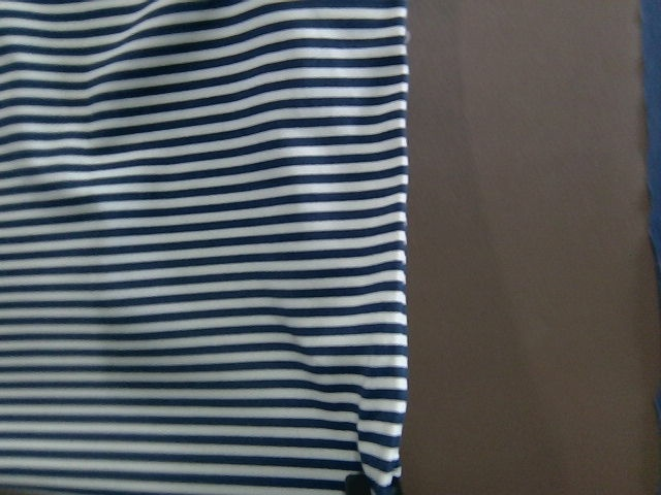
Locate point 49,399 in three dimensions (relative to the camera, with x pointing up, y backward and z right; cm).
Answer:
(-6.3, -19.6, -11.6)

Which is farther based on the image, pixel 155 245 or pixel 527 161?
pixel 155 245

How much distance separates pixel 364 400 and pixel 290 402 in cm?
3.1

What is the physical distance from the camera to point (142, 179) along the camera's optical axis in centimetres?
19.5

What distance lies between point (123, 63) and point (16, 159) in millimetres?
60

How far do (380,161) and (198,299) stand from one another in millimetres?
88

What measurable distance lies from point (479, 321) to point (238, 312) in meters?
0.091

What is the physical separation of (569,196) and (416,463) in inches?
4.50

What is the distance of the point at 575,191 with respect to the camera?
0.561 feet

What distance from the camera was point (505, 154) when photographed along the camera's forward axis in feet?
0.561

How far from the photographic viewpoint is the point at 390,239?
0.586ft

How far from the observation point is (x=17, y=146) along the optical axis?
197mm

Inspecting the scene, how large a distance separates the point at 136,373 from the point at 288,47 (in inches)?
5.60

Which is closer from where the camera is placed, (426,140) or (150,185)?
(426,140)

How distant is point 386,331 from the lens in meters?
0.170

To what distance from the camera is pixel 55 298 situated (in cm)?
19.5

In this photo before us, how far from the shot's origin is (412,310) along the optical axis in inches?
6.97

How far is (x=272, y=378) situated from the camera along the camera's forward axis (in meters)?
0.181

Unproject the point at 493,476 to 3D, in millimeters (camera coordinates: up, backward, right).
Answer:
(-88, -181, 61)

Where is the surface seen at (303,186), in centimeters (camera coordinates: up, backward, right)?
(2.3, -18.3, -1.1)

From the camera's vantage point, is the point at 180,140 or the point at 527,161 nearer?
the point at 527,161
